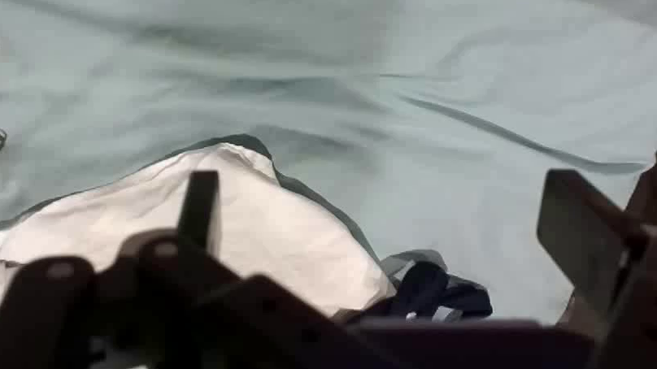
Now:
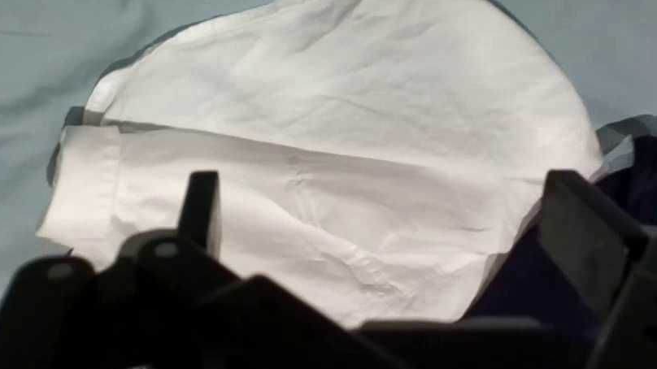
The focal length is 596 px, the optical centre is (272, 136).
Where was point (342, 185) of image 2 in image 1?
hidden
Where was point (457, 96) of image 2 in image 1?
[262, 246]
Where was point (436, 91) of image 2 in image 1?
[245, 243]
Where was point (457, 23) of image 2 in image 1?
[256, 198]
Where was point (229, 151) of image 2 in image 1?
hidden
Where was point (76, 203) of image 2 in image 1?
out of view
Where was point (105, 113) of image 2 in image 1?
out of view
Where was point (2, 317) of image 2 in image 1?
on the gripper
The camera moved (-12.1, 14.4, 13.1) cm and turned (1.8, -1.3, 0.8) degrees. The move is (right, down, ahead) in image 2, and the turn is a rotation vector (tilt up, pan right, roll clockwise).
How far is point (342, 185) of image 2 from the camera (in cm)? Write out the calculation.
Same point in image 1: hidden, so can't triangulate
Depth ≈ 42.8 cm
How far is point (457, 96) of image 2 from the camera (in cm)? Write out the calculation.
Same point in image 1: (262, 246)
Lens distortion: small
Corrected for the turn = (262, 246) rotated by (-1.8, 1.3, -0.8) degrees = (277, 266)
Shift in x = 277 - 457 = -180 px
Pixels from centre = 277 - 272 = 5 px
Depth = (focal length * move right - pixels from centre * move ahead) / shift = (596 * (-12.1) - 5 * 13.1) / (-180) = (-7211.6 - 65.5) / (-180) = -7277.1 / (-180) = 40.4 cm
